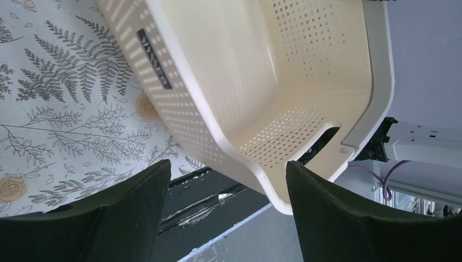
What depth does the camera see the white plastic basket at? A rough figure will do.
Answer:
Roughly 412 millimeters
